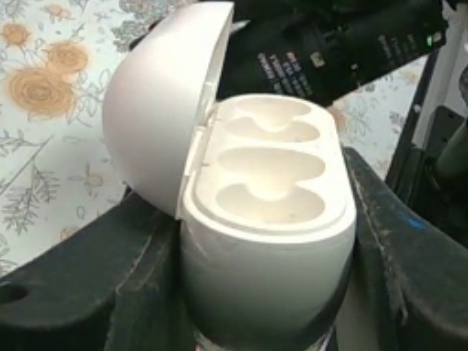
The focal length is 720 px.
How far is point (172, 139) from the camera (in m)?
0.10
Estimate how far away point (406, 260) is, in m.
0.09
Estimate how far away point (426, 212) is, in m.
0.53
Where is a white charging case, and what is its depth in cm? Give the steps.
Position in the image: (245, 167)
Edge pixels: (163, 22), (322, 335)
Apparent size = √((322 − 163)² + (335 − 22)²) = 351 px
Actual size ≈ 5.4 cm
Distance from the camera = focal length × actual size / apparent size = 720 × 5.4 / 351 = 11.1 cm
